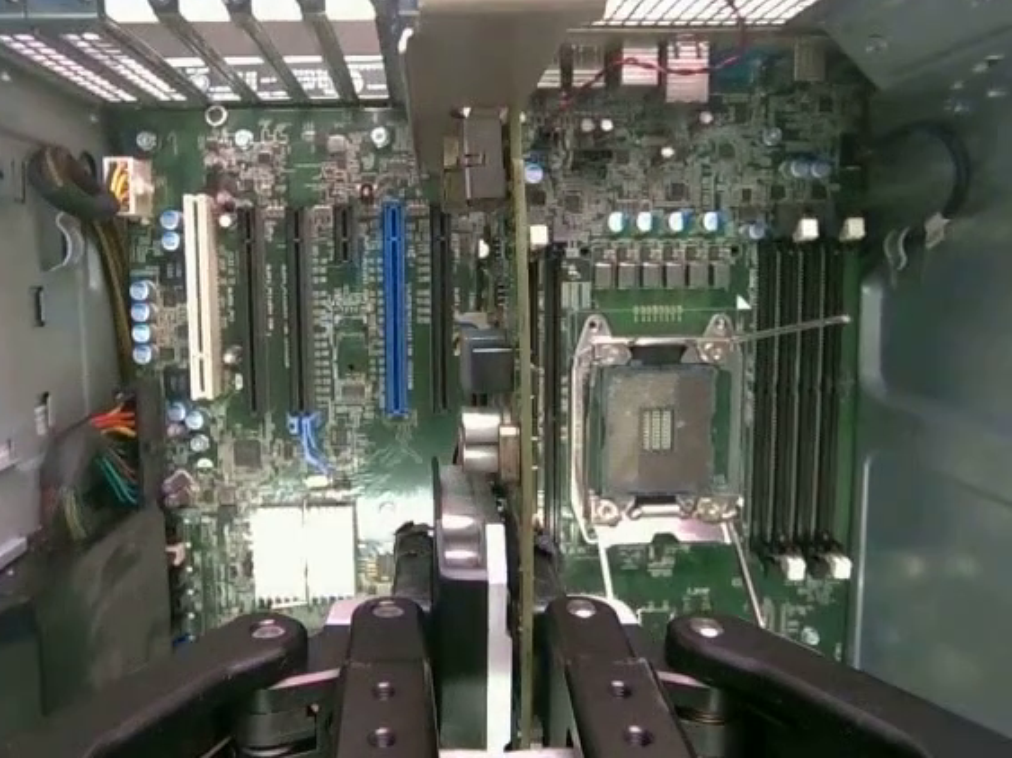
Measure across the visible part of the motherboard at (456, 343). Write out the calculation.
Physical span ≈ 31.5 cm
Edges: (135, 335), (854, 355)
Span in the image = sqrt((854 - 135)^2 + (355 - 335)^2) = 719 px
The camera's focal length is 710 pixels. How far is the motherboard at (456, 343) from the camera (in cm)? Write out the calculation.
Distance from the camera = focal length * physical span / span in the image = 710 * 31.5 / 719 = 31.1 cm
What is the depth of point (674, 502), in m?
0.32
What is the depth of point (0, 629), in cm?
19.1
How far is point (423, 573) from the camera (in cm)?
12.9
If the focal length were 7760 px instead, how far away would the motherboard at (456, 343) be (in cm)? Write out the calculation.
Distance from the camera = focal length * physical span / span in the image = 7760 * 31.5 / 719 = 340.0 cm
